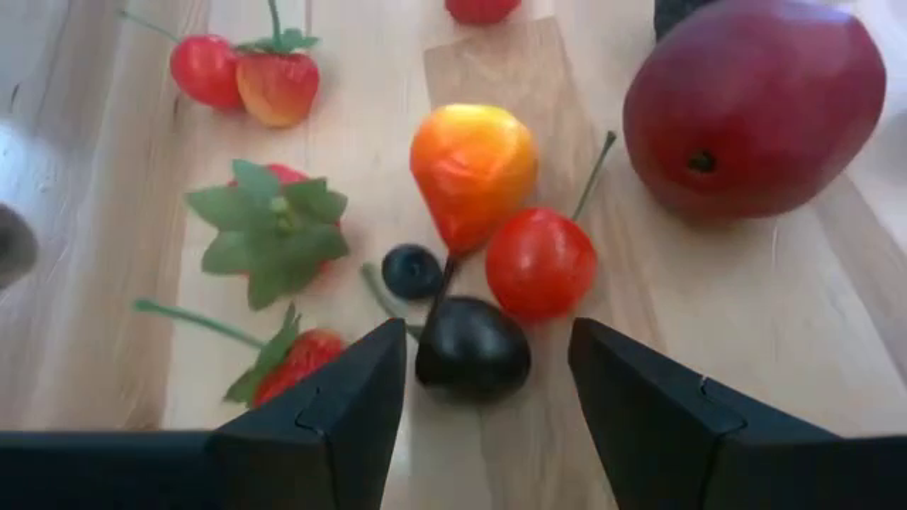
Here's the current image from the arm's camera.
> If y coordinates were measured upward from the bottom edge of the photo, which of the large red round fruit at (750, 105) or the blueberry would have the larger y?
the large red round fruit
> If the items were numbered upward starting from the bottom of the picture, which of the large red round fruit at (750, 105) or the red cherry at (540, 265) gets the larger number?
the large red round fruit
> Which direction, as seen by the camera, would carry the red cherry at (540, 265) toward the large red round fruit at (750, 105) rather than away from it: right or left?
right
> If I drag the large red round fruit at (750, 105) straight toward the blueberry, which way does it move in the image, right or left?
left
